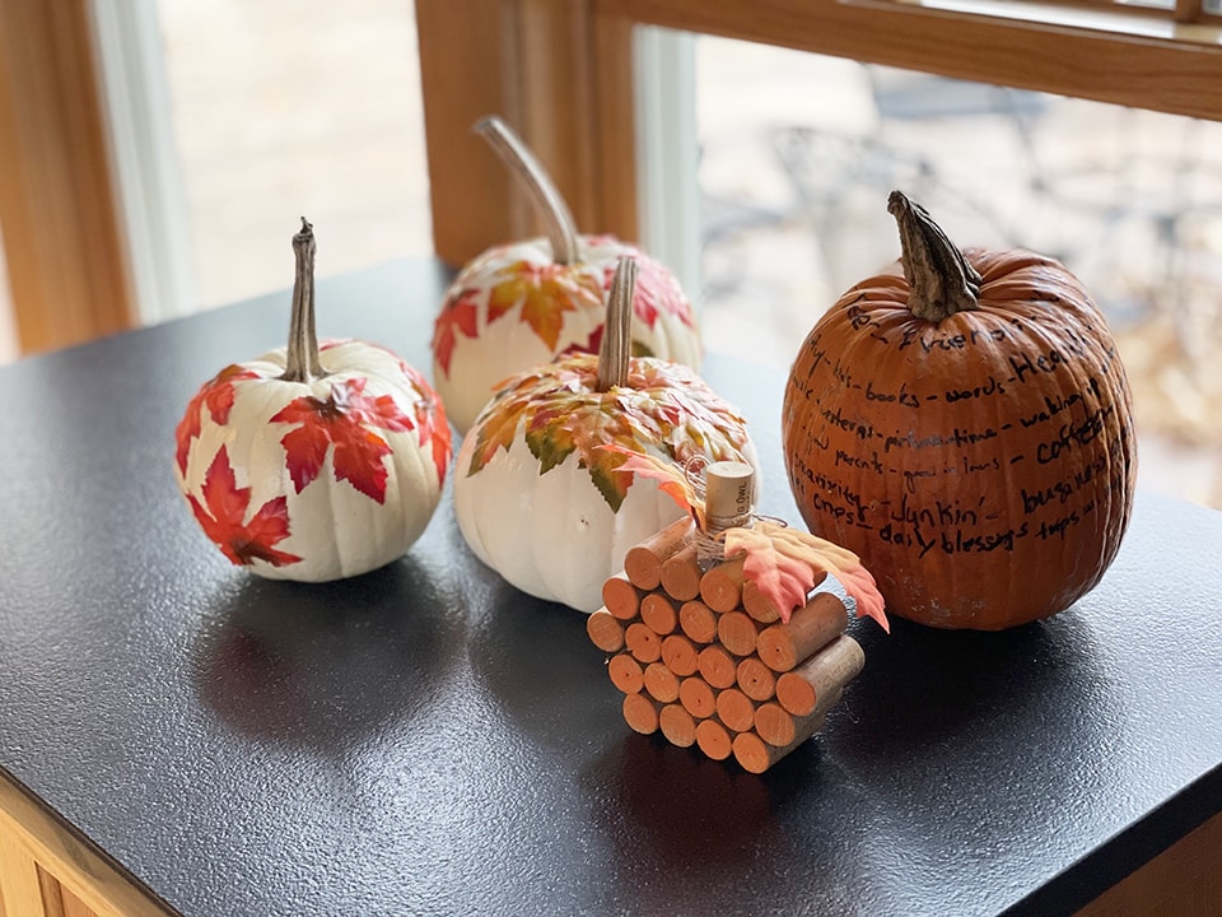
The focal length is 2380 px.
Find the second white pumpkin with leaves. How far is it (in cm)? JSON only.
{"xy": [579, 457], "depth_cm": 143.1}
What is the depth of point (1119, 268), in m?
2.236
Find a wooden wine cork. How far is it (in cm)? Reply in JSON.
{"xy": [765, 752], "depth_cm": 131.8}
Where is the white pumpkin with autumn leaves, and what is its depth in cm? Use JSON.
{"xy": [315, 452], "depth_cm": 148.6}
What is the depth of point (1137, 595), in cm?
149.2
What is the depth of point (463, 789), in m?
1.331
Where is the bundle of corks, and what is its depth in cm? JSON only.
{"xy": [719, 650], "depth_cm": 131.2}
